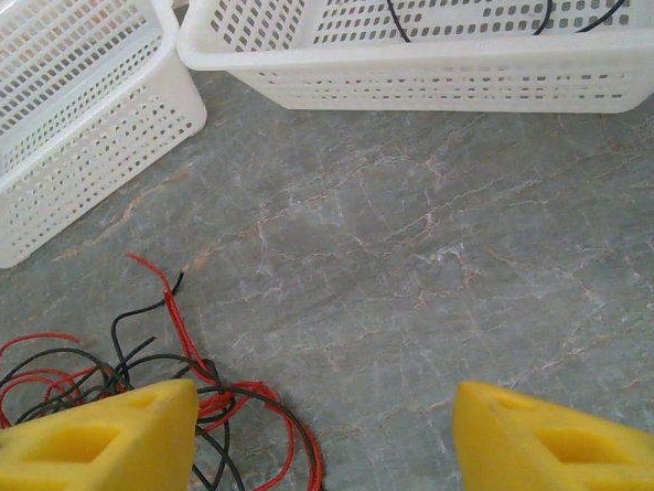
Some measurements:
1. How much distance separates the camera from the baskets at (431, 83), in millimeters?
276 mm, roughly.
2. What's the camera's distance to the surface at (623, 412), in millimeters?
Maybe 232 mm.
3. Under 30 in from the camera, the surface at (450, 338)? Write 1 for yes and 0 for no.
1
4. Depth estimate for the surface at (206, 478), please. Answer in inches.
11.9 in or so.
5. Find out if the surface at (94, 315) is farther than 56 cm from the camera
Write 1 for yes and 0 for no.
0
